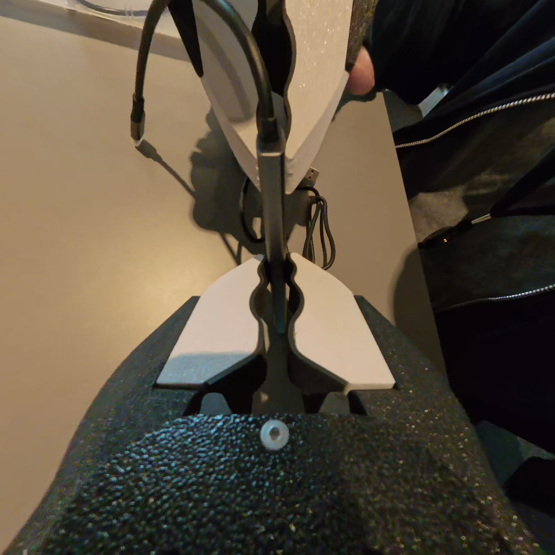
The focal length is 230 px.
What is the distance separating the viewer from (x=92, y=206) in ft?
0.534

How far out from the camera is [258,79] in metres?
0.075

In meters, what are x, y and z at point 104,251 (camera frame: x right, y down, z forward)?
(-0.117, -0.018, 0.158)

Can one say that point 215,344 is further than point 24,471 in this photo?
No

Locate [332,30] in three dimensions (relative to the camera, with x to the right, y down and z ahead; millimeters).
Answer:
(22, -98, 93)

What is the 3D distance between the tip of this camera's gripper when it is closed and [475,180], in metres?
0.235

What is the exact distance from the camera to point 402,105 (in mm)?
317

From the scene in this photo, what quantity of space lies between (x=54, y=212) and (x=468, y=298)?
1.172 ft

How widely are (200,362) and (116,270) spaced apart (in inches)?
5.02

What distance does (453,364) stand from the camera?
0.826 feet

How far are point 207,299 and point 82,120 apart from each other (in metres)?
0.194

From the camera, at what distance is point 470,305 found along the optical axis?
9.22 inches

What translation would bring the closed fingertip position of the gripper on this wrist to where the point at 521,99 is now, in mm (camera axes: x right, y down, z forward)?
(201, -134, 48)

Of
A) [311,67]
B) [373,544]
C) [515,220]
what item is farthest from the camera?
[515,220]

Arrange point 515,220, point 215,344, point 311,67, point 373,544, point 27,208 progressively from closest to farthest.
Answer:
1. point 373,544
2. point 215,344
3. point 311,67
4. point 27,208
5. point 515,220

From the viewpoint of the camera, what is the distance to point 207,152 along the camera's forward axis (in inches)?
7.86

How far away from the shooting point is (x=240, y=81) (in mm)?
101

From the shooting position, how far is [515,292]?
0.665 ft

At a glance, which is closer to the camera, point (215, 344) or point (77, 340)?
point (215, 344)

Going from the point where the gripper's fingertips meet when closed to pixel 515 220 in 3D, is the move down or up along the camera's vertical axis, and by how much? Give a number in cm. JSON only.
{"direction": "up", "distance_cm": 3.9}

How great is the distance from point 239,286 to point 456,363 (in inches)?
10.65

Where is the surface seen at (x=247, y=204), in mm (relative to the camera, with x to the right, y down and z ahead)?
(-25, -62, 197)

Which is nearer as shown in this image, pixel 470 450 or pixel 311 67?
pixel 470 450

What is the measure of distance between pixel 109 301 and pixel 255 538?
15.8 cm

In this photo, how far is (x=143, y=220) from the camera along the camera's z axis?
17.0cm

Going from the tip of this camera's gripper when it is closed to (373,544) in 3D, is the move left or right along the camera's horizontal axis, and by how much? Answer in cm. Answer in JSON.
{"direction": "right", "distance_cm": 1.6}
